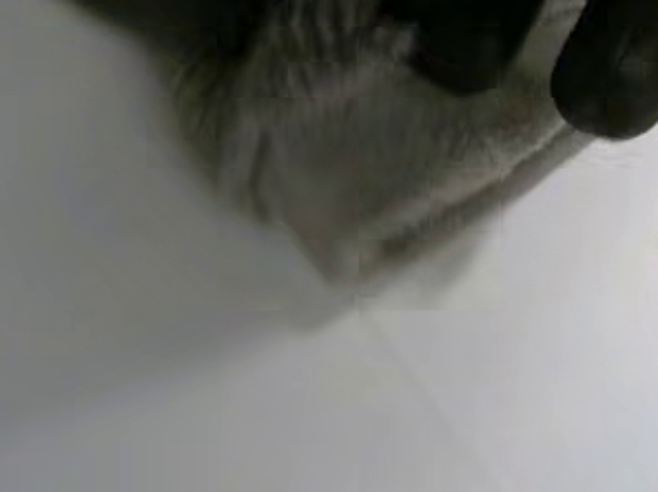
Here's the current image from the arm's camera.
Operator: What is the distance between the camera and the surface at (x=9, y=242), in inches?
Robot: About 7.4 inches.
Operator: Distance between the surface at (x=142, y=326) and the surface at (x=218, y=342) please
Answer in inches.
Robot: Close to 0.7 inches.
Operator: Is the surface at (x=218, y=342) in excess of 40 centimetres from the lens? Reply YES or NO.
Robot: NO.
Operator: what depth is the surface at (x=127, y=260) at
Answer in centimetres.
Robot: It's about 19.9 centimetres away.
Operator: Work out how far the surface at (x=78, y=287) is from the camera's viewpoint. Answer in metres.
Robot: Somewhere near 0.193 metres.
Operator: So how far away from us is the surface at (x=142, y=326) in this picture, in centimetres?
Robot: The surface at (x=142, y=326) sits about 19.8 centimetres away.
